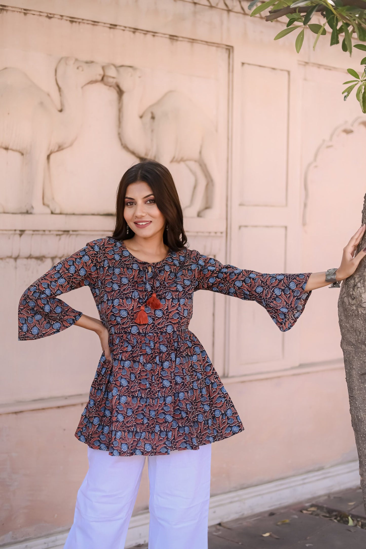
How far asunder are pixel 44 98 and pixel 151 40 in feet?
2.33

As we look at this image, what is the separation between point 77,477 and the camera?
125 inches

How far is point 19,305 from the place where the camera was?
2.32m

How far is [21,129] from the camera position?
290 cm

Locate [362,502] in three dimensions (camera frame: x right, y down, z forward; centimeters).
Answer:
(116, 147, 393)

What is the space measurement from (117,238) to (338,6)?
115cm

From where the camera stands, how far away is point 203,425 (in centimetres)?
229

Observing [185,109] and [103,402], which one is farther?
[185,109]

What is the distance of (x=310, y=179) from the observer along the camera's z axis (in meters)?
3.94

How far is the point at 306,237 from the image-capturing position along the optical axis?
3.96 meters

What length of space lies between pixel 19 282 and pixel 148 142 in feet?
3.31

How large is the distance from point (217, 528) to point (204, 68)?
2.65 metres

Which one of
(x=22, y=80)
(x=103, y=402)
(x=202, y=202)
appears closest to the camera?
(x=103, y=402)

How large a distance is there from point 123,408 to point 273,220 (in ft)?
6.36

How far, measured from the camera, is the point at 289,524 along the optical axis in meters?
3.60

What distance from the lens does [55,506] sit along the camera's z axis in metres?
3.11

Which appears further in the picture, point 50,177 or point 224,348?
point 224,348

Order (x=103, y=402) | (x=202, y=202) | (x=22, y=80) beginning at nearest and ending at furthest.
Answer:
(x=103, y=402) → (x=22, y=80) → (x=202, y=202)

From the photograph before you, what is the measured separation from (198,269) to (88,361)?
1.05 meters

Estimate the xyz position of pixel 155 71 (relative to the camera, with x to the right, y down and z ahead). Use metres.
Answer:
(-0.15, -1.09, 3.27)

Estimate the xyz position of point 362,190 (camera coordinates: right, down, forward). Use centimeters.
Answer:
(124, -58, 420)

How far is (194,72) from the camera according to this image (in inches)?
134
